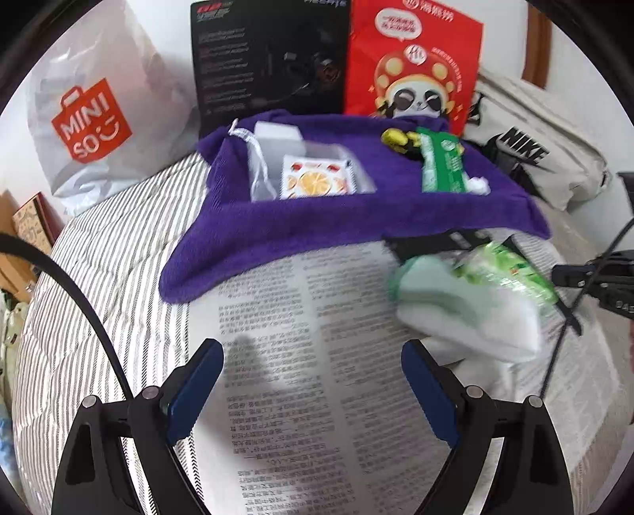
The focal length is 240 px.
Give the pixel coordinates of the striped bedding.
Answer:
[99,277]

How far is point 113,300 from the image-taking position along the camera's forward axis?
14.3 cm

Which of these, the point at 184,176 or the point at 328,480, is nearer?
the point at 328,480

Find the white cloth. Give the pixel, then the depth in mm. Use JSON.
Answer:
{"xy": [468, 321], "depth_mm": 107}

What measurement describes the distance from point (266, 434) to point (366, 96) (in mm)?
395

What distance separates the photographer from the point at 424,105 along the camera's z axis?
0.29 metres

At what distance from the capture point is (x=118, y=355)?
0.382ft

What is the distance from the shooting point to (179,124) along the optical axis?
0.809 ft

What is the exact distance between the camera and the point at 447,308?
0.12 meters

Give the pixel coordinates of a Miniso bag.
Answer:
[91,119]

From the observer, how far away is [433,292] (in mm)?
120

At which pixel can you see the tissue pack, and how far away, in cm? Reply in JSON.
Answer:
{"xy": [503, 273], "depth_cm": 12.4}

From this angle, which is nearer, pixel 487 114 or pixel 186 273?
pixel 186 273

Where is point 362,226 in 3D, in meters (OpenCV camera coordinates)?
(0.035, -0.034, 0.168)

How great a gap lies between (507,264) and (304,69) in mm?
327

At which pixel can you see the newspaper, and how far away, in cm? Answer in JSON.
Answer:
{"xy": [285, 317], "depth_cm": 14.1}

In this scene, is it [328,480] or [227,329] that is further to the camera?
[227,329]

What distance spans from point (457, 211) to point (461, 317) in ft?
0.37

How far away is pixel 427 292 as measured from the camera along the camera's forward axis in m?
0.12

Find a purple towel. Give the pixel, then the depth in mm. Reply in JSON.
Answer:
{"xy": [317, 222], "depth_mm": 160}

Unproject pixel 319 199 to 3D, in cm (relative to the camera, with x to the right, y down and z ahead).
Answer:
(0.4, -4.9, 15.3)

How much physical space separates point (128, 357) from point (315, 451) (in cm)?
12.7

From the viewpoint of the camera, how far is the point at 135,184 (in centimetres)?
24.5
